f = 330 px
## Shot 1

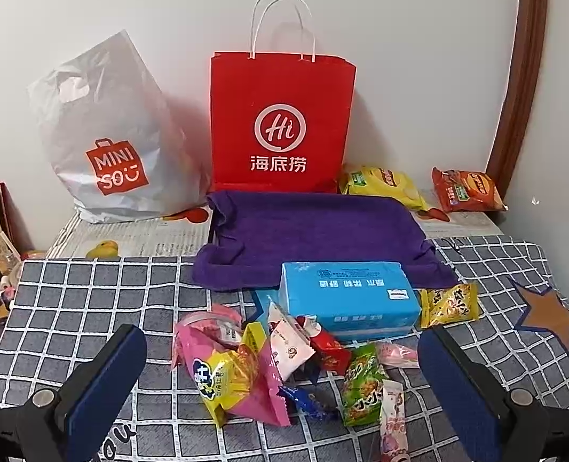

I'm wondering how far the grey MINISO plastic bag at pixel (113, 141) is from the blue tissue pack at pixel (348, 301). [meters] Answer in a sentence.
The distance is about 0.399 m.

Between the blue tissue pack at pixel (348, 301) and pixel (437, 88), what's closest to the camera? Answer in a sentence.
It looks like the blue tissue pack at pixel (348, 301) is nearer.

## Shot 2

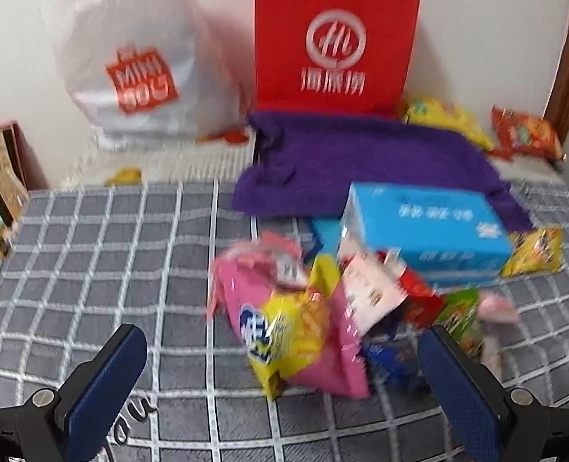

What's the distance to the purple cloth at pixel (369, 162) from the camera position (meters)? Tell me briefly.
Estimated at 0.437 m.

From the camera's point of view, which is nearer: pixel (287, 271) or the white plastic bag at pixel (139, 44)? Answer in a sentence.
Pixel (287, 271) is in front.

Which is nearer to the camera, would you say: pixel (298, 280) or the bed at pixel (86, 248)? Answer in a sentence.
That's pixel (298, 280).

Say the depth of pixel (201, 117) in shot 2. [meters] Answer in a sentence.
It's 0.441 m away.

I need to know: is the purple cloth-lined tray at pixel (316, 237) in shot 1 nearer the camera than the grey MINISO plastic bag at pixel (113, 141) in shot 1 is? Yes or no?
No.

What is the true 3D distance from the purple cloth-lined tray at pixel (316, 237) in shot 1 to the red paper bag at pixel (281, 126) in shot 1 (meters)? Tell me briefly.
Looks like 0.190 m.

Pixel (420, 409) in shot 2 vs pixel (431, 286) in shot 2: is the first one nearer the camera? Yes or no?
Yes.

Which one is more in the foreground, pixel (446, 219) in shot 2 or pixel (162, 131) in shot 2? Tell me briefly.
Pixel (446, 219) in shot 2.

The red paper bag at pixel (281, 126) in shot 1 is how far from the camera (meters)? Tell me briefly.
Roughly 0.511 m.

